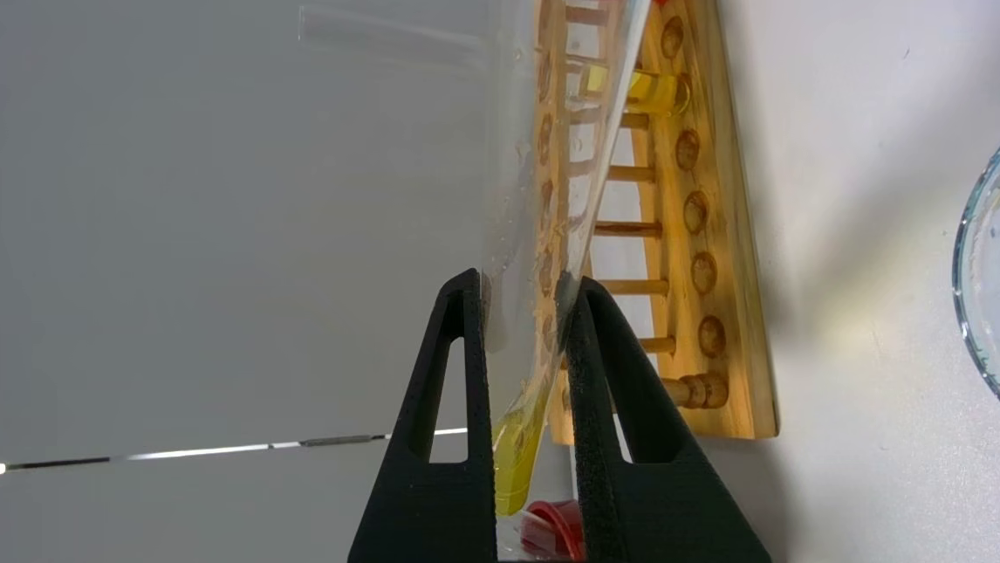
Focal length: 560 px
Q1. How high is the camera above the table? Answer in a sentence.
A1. The camera is at 185 millimetres.

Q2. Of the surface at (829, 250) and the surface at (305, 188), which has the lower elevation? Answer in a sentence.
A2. It's the surface at (829, 250).

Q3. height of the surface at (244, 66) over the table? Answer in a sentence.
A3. It's 236 millimetres up.

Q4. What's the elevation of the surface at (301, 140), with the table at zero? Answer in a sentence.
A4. It's 195 millimetres up.

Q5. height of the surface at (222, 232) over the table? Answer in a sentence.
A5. It's 251 millimetres up.

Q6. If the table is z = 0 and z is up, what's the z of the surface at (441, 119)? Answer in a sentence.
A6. It's 85 millimetres up.

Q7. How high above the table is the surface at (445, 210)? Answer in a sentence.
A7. Its height is 86 millimetres.

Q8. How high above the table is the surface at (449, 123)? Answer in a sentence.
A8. It's 78 millimetres up.

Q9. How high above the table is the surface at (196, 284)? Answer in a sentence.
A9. Its height is 268 millimetres.

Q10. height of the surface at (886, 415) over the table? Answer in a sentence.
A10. Its height is 0 millimetres.

